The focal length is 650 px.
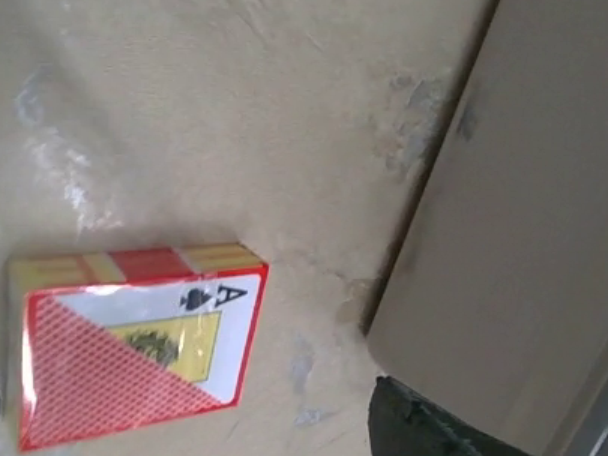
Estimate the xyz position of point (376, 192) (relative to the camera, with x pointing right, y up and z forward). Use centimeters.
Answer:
(3.0, 1.5, 28.3)

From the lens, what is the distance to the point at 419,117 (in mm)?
280

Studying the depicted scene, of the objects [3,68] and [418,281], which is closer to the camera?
[3,68]

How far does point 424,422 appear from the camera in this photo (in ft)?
0.37

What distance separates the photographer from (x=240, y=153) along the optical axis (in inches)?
9.12

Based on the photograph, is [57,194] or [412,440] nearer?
[412,440]

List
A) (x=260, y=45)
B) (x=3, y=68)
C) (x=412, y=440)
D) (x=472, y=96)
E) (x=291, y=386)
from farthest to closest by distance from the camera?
(x=291, y=386)
(x=472, y=96)
(x=260, y=45)
(x=3, y=68)
(x=412, y=440)

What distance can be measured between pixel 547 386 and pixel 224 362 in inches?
4.51

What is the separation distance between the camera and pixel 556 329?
0.23 metres

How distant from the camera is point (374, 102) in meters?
0.26

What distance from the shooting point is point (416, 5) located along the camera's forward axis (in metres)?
0.25

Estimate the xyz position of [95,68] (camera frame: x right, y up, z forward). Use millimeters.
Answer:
(-61, 47, 187)

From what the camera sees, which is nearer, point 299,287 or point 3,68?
point 3,68

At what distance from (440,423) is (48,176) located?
0.454 feet

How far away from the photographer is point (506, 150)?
258 millimetres

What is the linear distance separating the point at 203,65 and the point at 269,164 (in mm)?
48

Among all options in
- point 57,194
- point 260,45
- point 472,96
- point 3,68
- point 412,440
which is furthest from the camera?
point 472,96

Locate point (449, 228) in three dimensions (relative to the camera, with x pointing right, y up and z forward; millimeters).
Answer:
(59, -1, 276)

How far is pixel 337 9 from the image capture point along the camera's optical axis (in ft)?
0.76

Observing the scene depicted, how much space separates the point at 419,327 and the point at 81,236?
0.15 metres

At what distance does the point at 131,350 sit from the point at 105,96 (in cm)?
8.3

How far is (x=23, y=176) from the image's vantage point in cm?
18.6

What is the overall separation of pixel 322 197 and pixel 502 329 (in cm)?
8.5
